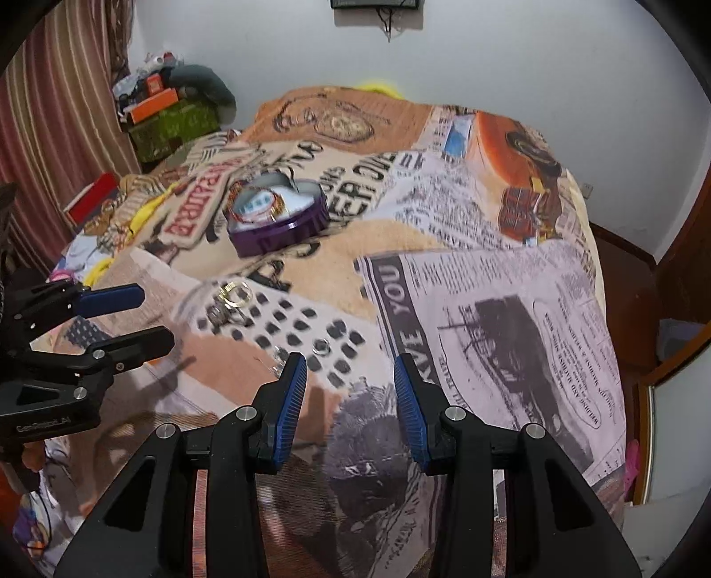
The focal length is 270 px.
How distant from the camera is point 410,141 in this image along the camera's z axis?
522 millimetres

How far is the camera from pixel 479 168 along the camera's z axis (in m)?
0.465

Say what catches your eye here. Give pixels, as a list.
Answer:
- small ring (320, 346)

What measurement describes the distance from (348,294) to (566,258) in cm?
26.6

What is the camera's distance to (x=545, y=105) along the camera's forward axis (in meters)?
0.801

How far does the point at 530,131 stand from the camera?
49.5 centimetres

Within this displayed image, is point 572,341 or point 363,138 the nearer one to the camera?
point 572,341

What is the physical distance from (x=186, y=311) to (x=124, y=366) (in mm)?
85

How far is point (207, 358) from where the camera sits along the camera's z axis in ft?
0.508

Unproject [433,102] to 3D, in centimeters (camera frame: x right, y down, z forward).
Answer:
(42.2, -92.4, 104.2)

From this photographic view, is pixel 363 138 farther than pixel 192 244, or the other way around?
pixel 363 138

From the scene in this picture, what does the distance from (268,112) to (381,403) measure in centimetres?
66.1

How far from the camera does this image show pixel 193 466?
0.061 metres

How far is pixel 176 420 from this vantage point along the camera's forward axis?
0.118 m

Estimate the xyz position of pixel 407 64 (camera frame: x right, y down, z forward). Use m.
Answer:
(0.285, -1.071, 0.923)

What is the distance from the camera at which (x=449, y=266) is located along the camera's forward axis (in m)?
0.224

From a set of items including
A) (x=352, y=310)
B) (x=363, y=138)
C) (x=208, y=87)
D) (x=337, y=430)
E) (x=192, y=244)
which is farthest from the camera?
(x=208, y=87)

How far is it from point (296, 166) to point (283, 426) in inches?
14.59
